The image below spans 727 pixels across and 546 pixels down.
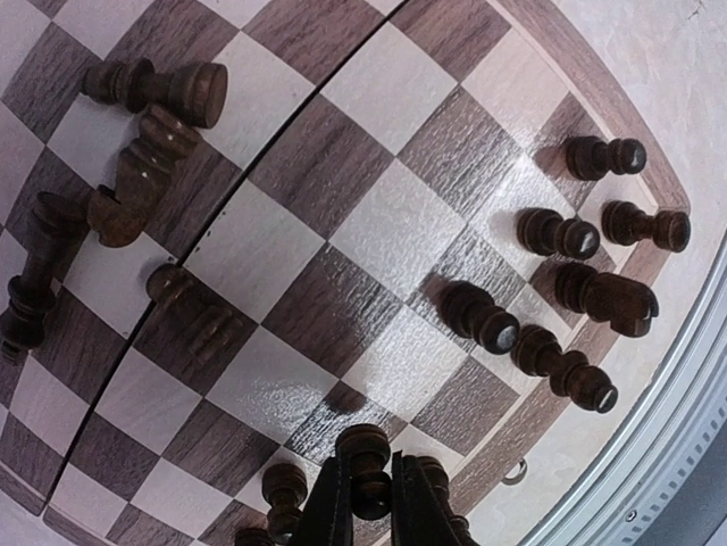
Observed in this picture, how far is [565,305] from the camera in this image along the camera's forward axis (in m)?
0.126

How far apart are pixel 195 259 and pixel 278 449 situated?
6.6cm

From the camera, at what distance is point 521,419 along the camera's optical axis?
5.41 inches

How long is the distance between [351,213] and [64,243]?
8.1 cm

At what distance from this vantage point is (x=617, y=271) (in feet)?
0.437

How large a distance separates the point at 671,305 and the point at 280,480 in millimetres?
210

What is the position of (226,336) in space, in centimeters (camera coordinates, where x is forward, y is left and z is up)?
(9.8, 3.5, -1.6)

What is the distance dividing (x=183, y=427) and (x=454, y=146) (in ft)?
0.398

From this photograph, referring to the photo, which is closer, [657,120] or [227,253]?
[227,253]

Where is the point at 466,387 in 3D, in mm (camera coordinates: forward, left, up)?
(129, -34, -38)

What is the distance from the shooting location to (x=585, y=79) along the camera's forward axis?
11.6cm

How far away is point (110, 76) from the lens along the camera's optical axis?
8.1 cm

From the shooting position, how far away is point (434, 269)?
0.119m

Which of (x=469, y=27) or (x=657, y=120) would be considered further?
(x=657, y=120)

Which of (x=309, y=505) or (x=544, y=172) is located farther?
(x=544, y=172)

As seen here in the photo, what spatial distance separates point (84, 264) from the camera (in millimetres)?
99

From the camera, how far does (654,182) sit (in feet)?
0.424

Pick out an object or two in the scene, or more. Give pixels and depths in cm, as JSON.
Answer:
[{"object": "dark pawn", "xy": [366, 472], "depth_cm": 8.8}]
